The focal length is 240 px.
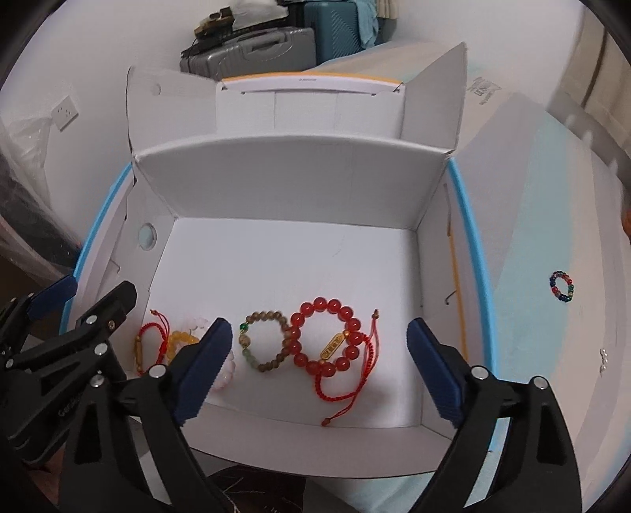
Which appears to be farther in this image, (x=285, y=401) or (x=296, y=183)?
(x=296, y=183)

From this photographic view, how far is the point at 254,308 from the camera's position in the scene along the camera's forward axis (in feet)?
0.793

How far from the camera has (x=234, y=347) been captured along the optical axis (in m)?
0.223

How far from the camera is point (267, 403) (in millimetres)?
197

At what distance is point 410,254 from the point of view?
26.6 cm

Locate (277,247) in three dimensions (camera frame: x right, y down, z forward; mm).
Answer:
(-51, -11, 275)

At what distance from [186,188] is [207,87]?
23.4 centimetres

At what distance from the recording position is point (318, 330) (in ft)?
0.751

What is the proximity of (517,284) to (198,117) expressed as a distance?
1.774ft

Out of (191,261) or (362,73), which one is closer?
(191,261)

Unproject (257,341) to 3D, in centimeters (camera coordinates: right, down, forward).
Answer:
(-6.3, 8.3, 22.6)

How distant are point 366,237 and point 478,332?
0.579 ft

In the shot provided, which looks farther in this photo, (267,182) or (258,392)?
(267,182)

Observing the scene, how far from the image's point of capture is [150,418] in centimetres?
4.4

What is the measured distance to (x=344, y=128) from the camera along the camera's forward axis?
37.8 cm

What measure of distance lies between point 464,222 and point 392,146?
8.8 centimetres

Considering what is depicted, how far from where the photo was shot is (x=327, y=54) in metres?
0.702

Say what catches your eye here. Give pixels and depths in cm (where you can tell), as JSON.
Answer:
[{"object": "brown bead bracelet", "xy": [269, 342]}, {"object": "red bead bracelet", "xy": [326, 334]}, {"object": "open white cardboard box", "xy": [291, 182], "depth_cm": 23.5}, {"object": "small multicoloured bead ring", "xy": [561, 286]}]
